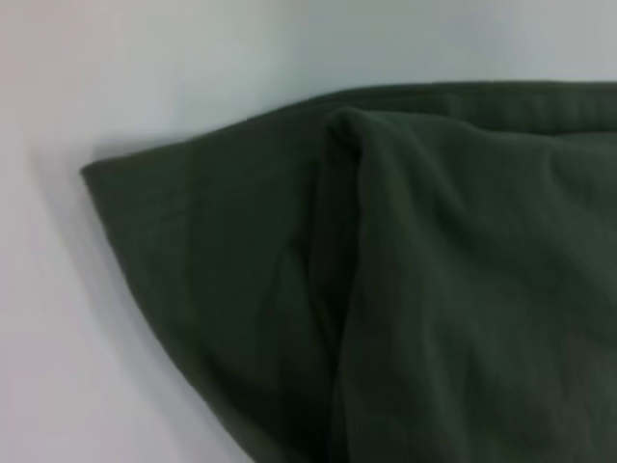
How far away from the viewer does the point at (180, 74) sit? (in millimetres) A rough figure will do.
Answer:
188 millimetres
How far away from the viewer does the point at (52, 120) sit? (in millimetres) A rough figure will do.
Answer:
171 millimetres
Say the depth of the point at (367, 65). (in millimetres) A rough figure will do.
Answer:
221 millimetres
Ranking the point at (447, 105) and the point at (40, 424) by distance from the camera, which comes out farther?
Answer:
The point at (447, 105)
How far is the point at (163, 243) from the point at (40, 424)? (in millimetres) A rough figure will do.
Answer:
63 millimetres
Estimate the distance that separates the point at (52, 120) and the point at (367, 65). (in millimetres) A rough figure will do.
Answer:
113 millimetres
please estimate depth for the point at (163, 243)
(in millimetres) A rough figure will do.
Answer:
187 millimetres
